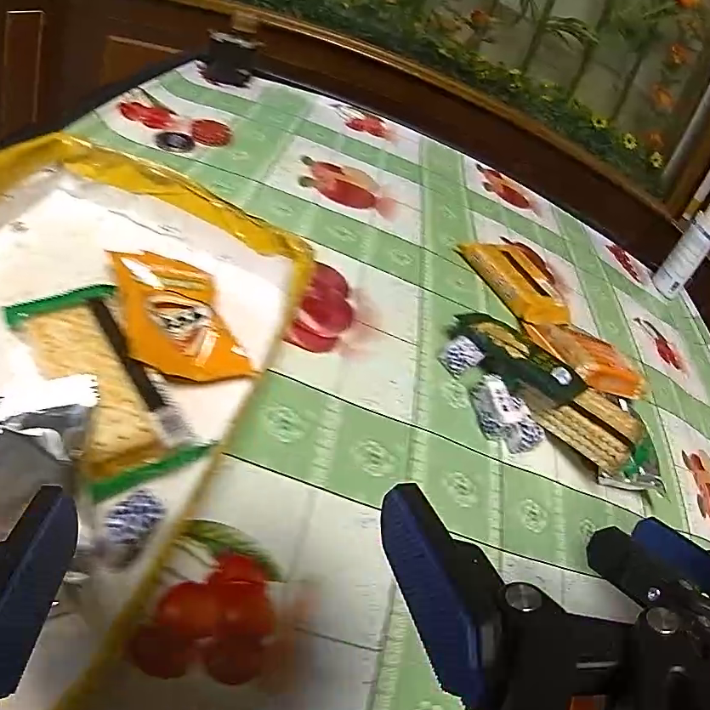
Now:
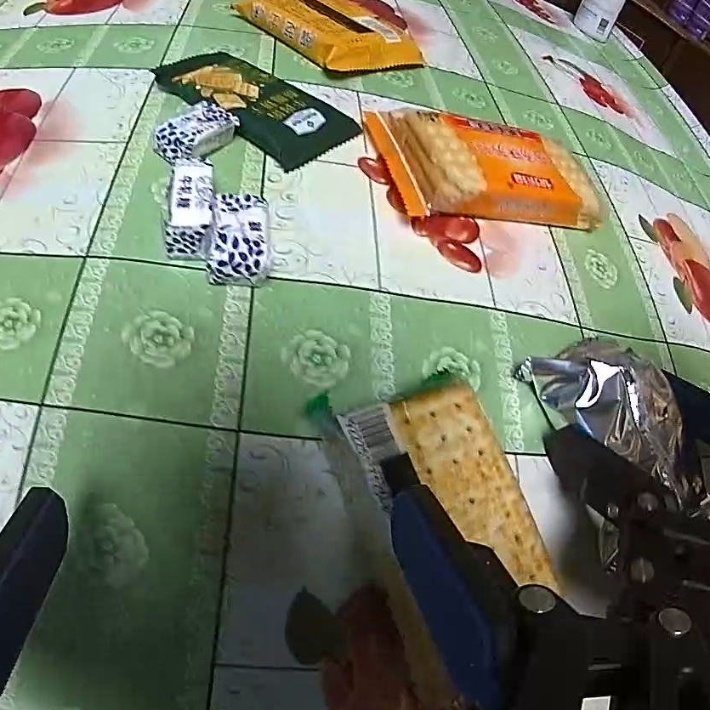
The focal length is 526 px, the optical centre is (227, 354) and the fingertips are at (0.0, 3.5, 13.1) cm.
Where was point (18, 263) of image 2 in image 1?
[369, 416]
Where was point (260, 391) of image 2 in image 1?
[509, 529]
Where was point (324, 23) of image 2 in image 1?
[521, 282]
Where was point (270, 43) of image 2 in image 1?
[482, 285]
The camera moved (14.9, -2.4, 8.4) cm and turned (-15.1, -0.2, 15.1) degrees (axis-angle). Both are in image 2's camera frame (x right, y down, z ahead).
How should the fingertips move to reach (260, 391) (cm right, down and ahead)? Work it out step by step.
Match in image 1: (509, 529)
Lens distortion: too large to triangulate
Estimated depth: about 16.0 cm
Right of the camera = (x - centre x) * depth / focal length = (260 - 227) * 16.0 / 526 = 1.0 cm
Down from the camera = (y - centre y) * depth / focal length = (391 - 354) * 16.0 / 526 = 1.1 cm
Offset = (right, down, depth) - fingertips = (1.0, 1.1, 16.0) - (0.0, 3.5, 13.1) = (1.0, -2.4, 2.9) cm
Between the fingers? no
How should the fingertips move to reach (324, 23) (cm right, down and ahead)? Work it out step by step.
Match in image 1: (521, 282)
Lens distortion: too large to triangulate
Estimated depth: about 25.4 cm
Right of the camera: about 5.5 cm
Down from the camera: about -18.9 cm
Offset = (right, down, depth) - fingertips = (5.5, -18.9, 25.4) - (0.0, 3.5, 13.1) = (5.5, -22.4, 12.3) cm
Between the fingers? no
